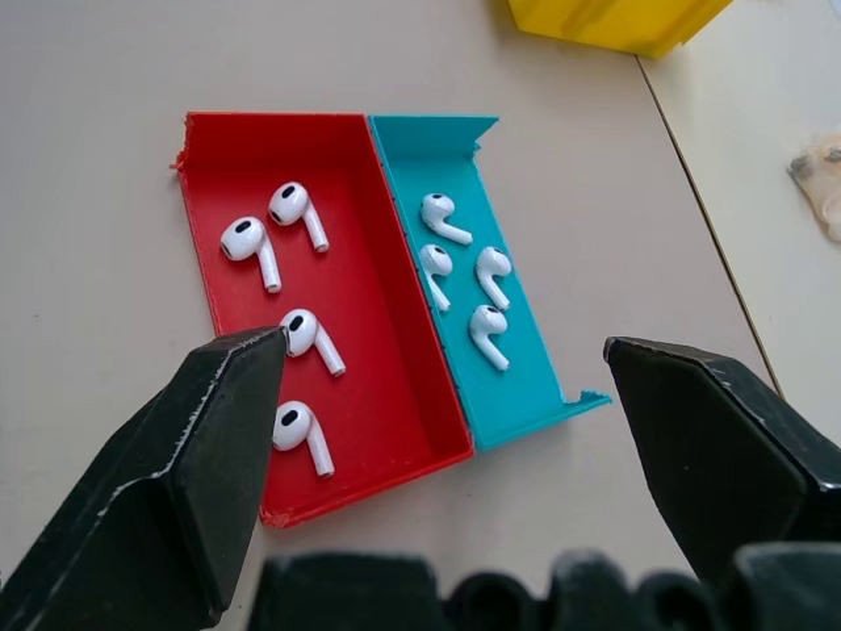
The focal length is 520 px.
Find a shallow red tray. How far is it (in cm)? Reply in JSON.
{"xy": [389, 414], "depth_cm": 20.9}
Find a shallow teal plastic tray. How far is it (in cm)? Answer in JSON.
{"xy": [427, 151], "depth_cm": 25.8}
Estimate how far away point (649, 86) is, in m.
0.381
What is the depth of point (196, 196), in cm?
20.6
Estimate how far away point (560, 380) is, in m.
0.248
